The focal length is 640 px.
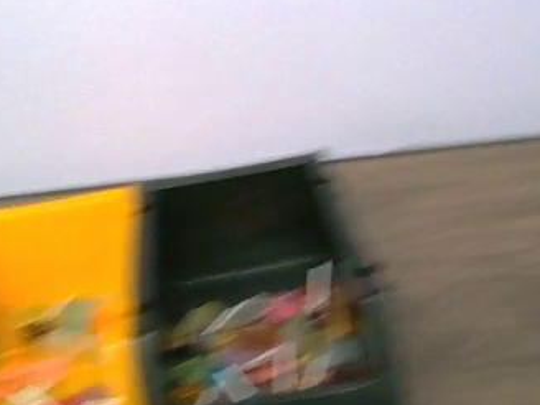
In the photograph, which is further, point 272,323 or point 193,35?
point 193,35

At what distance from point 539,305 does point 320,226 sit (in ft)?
0.468

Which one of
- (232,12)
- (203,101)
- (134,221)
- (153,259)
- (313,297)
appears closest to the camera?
(153,259)

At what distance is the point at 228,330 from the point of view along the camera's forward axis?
39.3cm

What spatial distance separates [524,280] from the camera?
40.6 centimetres

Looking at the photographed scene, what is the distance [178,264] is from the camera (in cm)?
43.6

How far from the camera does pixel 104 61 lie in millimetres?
545

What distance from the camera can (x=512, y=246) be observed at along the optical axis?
436mm

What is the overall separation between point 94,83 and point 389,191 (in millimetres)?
264

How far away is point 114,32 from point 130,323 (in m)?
0.308

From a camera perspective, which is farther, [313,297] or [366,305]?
[313,297]

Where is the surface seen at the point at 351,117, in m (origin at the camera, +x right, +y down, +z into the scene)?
(0.072, -0.074, 0.577)

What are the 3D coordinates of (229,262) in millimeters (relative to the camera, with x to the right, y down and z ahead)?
(-28, 42, 442)

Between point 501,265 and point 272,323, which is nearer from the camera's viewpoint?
point 272,323

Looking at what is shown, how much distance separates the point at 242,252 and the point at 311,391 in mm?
159

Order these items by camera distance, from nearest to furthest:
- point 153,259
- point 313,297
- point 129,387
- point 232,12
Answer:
point 129,387
point 153,259
point 313,297
point 232,12

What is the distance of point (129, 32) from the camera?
20.93 inches

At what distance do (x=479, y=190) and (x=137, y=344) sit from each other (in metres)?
0.314

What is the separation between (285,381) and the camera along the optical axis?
353mm

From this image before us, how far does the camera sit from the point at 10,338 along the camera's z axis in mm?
401

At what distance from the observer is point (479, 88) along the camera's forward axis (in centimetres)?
56.4

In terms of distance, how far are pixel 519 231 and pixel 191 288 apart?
0.232 m

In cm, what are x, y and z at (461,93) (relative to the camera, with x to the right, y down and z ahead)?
(16.7, -9.4, 56.5)
